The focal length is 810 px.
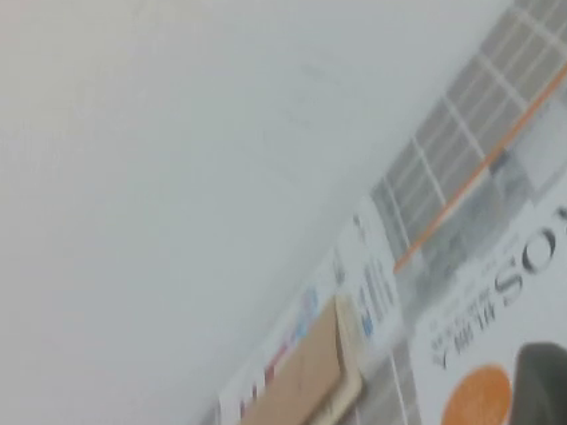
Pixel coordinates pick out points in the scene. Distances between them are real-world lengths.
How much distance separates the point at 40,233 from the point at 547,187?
503 mm

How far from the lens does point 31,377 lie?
33.72 inches

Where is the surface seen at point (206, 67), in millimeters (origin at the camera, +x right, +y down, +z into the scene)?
(-67, -125, 705)

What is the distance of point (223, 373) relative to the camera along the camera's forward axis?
0.877 m

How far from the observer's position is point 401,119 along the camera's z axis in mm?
743

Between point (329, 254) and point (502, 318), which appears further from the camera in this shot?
point (329, 254)

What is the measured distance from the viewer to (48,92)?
0.705 m

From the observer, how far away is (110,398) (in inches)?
34.77

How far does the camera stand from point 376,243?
0.697 m

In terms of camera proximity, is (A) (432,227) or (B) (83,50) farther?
(B) (83,50)

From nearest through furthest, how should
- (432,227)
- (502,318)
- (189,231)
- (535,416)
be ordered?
(535,416), (502,318), (432,227), (189,231)

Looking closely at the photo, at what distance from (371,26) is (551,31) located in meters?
0.154

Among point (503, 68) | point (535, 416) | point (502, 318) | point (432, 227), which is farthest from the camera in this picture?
point (503, 68)

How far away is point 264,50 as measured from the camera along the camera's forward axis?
702 millimetres

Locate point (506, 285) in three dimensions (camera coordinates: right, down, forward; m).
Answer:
(0.115, 0.038, 0.421)

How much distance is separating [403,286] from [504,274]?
10.8cm

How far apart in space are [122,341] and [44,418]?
0.463 ft

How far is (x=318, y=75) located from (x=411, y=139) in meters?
0.110

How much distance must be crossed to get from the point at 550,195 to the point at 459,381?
4.24 inches

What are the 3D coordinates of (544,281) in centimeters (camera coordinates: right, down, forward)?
(12.6, 3.3, 39.3)

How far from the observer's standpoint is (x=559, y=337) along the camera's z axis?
1.188ft

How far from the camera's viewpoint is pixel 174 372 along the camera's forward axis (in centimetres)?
87.2
